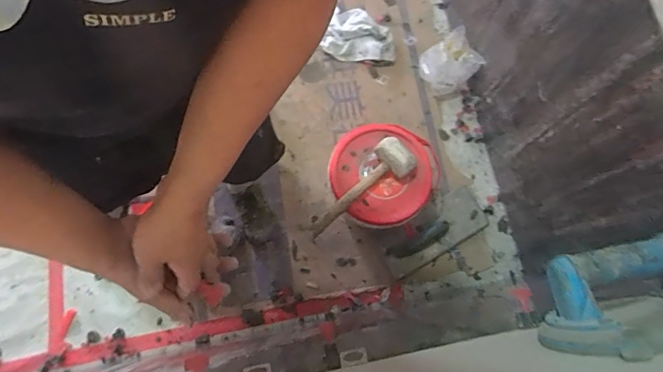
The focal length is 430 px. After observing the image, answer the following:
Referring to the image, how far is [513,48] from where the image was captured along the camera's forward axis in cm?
106.0

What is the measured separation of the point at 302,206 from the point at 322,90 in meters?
0.385

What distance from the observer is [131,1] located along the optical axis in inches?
9.99

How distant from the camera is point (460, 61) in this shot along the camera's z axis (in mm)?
1255

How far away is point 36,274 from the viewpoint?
50.73 inches

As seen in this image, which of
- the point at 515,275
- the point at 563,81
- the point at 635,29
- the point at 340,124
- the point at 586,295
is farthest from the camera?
the point at 340,124

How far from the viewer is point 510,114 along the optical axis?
122.5 cm

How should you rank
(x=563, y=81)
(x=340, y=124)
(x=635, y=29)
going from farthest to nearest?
(x=340, y=124)
(x=563, y=81)
(x=635, y=29)

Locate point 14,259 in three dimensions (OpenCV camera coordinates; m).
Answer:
(-0.931, 0.213, 1.284)

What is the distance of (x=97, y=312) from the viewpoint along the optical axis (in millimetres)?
1242

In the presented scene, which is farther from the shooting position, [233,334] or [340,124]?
[340,124]

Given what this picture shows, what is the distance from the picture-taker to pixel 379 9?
1.439m

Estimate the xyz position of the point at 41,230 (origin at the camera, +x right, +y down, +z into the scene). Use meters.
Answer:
(-0.279, 0.042, 0.418)

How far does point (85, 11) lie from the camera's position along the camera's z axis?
0.820 ft

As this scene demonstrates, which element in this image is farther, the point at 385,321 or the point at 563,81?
the point at 385,321

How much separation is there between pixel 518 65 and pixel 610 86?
331 mm

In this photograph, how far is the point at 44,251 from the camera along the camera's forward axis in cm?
42.3

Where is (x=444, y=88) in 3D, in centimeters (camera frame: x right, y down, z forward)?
(34.7, -30.0, 129.4)

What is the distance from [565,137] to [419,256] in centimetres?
52.5

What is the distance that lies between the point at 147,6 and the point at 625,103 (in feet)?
2.545

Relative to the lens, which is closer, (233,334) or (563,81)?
(563,81)

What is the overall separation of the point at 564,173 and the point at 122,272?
2.866 feet

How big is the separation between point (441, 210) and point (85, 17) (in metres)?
1.137
